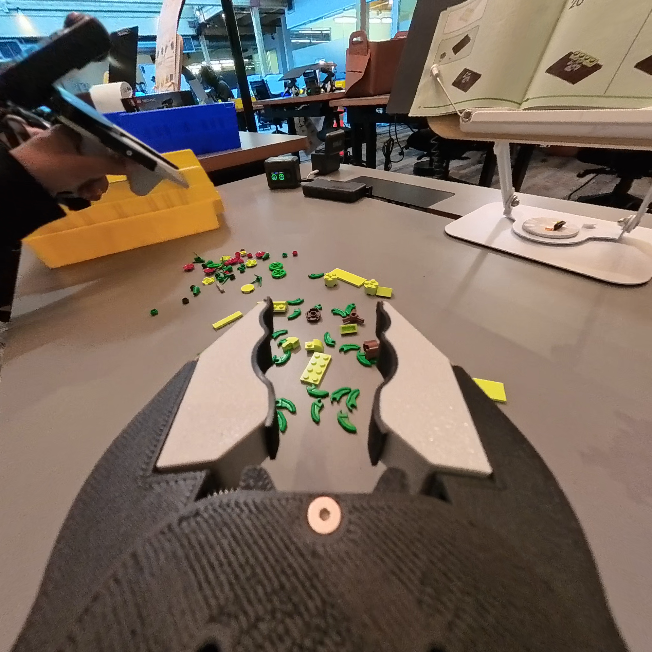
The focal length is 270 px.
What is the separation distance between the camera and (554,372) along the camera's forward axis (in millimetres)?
210

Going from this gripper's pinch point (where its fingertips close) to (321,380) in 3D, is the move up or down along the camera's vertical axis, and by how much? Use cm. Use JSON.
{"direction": "down", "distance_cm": 5.9}

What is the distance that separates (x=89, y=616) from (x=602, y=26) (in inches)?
16.97

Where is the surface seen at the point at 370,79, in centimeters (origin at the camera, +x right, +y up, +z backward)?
(30.2, 168.2, -186.7)

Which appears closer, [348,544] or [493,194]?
[348,544]

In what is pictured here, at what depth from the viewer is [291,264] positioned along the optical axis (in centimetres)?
37.5

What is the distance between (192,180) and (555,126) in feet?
1.516

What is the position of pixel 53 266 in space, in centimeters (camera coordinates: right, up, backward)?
(-42.2, 9.3, -42.3)

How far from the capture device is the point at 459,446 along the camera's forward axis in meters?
0.066

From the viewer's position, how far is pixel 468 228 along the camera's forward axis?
1.322 ft

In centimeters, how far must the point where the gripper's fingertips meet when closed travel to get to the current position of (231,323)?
17.2

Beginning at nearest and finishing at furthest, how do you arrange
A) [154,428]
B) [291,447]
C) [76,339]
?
1. [154,428]
2. [291,447]
3. [76,339]

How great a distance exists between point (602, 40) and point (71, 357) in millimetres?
551

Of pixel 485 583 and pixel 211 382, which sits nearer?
pixel 485 583

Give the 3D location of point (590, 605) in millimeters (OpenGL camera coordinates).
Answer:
(41, -44, -43)

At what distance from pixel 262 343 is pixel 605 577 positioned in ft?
0.619

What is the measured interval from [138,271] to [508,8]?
0.519m

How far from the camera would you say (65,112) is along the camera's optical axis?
0.953 feet

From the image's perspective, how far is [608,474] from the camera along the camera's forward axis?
15.6 cm

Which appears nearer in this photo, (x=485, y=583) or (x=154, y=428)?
(x=485, y=583)

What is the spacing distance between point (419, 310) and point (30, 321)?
0.449 m

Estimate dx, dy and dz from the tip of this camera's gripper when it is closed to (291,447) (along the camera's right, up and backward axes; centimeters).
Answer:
(-2.4, -9.6, -3.2)

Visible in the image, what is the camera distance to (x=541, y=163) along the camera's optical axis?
2.917 meters

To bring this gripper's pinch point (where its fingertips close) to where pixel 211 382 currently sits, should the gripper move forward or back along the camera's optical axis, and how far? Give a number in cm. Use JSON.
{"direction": "back", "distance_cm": 7.0}

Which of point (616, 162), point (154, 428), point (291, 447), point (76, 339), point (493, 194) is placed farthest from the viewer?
point (616, 162)

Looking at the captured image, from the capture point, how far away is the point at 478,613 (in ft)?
0.130

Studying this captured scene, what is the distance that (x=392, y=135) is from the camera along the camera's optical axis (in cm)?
429.7
